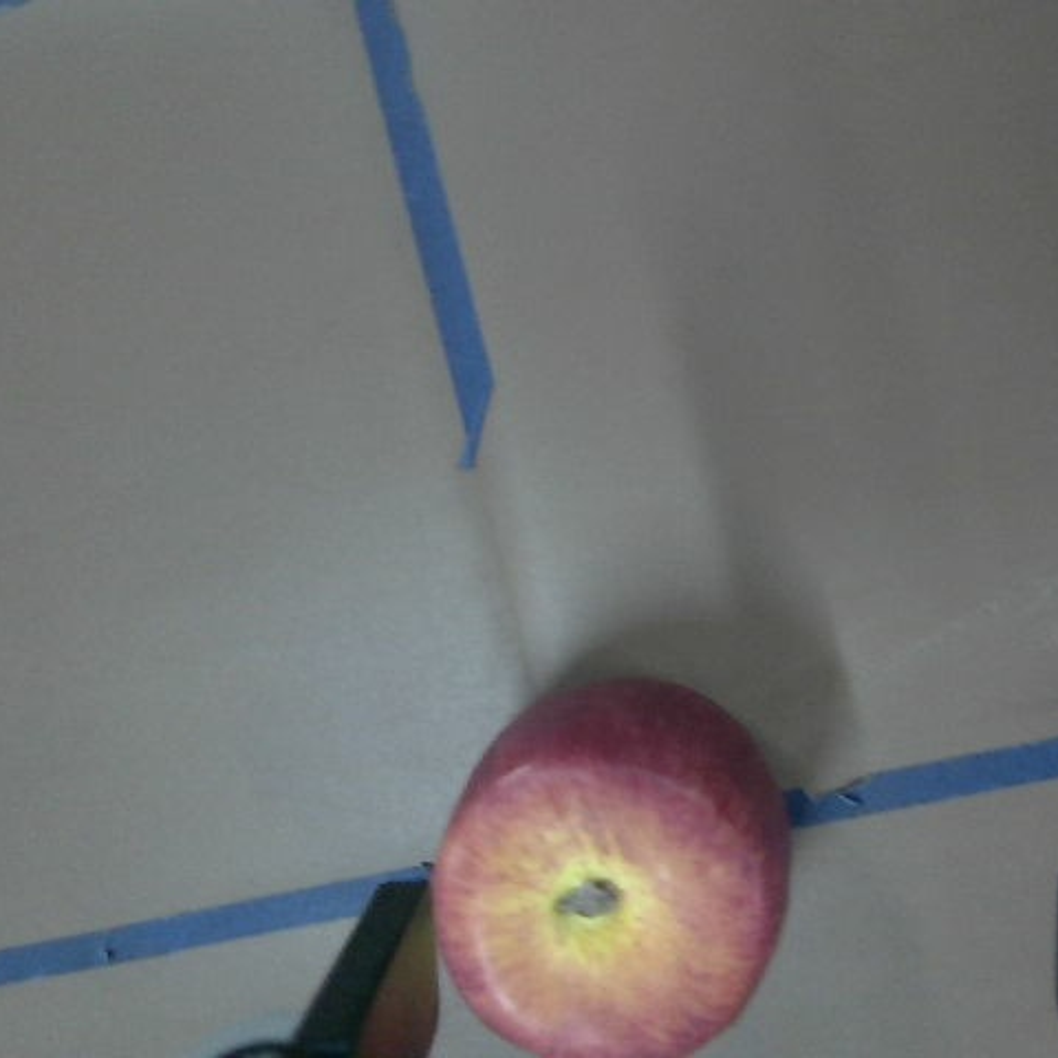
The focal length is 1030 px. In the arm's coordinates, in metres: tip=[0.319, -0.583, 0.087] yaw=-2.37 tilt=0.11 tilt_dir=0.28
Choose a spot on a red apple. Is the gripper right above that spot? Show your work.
Red apple: at (609, 865)
Going straight down, the gripper lands at: (744, 822)
Offset right in the picture: about -0.026 m
Offset up in the picture: about -0.008 m
Picture right, in the arm's axes = (cos(yaw), sin(yaw)) = (cos(-2.37), sin(-2.37)) = (-0.717, -0.697)
Picture up, in the arm's axes = (-sin(yaw), cos(yaw)) = (0.697, -0.717)
Move = offset right * picture right + offset up * picture up = -0.026 * (-0.717, -0.697) + (-0.008) * (0.697, -0.717) = (0.013, 0.024) m
New position = tip + move = (0.319, -0.583) + (0.013, 0.024) = (0.332, -0.559) m
Length of the move = sqrt(0.013^2 + 0.024^2) = 0.027 m
Lined up (within 0.02 m)? 0.027 >= 0.02, so no
